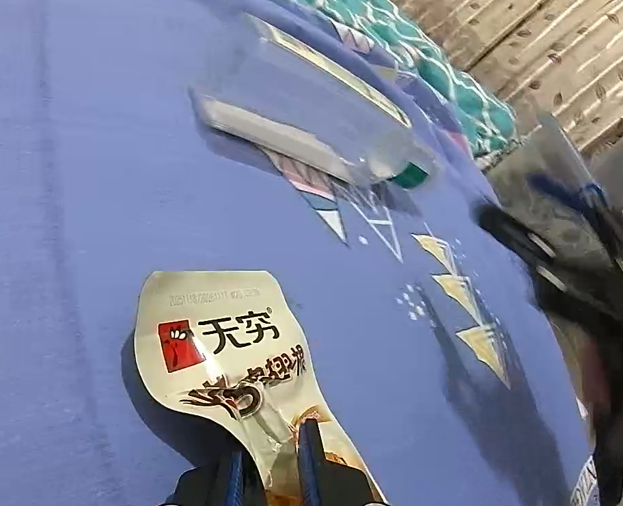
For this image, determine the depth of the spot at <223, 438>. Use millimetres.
That's 108 millimetres.
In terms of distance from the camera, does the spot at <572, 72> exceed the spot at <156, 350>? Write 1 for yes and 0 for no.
1
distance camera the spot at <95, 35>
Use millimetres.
I'd say 181 millimetres.
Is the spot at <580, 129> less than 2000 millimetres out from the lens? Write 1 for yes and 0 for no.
1
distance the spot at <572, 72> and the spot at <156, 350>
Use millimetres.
Approximately 1505 millimetres.
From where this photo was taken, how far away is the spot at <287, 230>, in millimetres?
About 185 millimetres.
